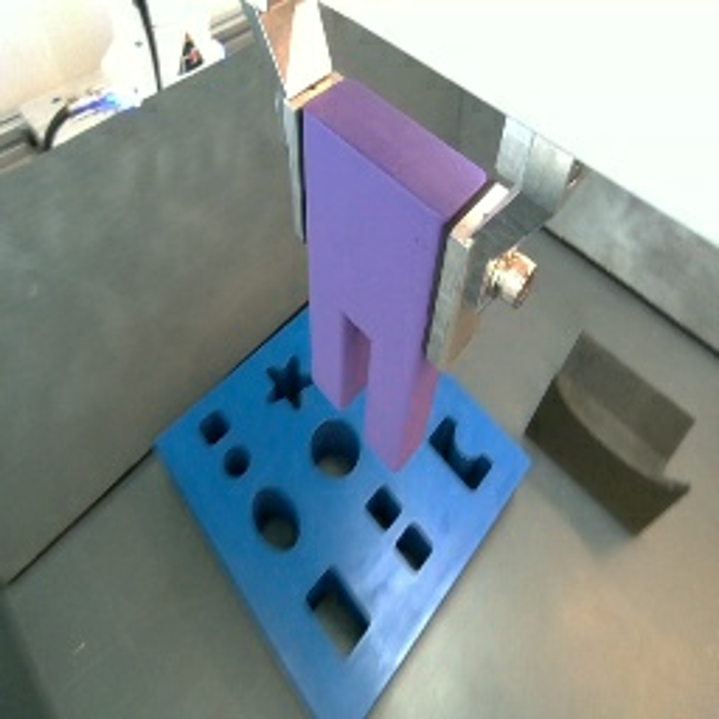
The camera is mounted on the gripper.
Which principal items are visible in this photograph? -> The photograph shows metal gripper fingers, a purple block, a blue board with holes, and a dark block with a curved recess.
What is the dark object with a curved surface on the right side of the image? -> It appears to be a dark block with a concave, curved recess, resting on the grey surface.
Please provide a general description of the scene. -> A gripper with metal fingers holds a two-pronged purple block above a blue board containing holes of various shapes. The board lies on a grey surface beside a grey wall, and a dark block with a curved recess rests to the right. Some equipment and a cable are visible in the bright upper-left background.
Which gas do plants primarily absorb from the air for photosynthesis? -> Plants primarily absorb carbon dioxide from the air for photosynthesis.
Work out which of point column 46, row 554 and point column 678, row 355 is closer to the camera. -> point column 46, row 554
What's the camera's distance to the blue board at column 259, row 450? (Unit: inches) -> 14.5
